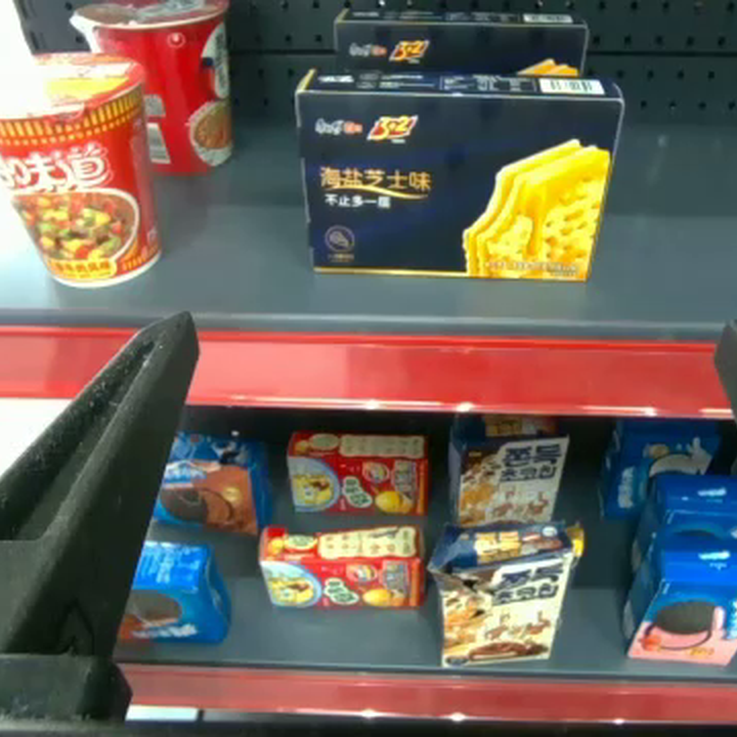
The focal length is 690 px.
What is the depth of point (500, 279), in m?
0.383
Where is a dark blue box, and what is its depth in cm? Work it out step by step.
Location: (453, 175)
Edges: (303, 170), (606, 180)
Size in the image = sqrt((606 - 303)^2 + (180 - 170)^2) = 303 px
True size: about 15.3 cm
Depth = focal length * true size / size in the image = 690 * 15.3 / 303 = 34.8 cm
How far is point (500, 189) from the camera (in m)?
0.350
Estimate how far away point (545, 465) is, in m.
0.633
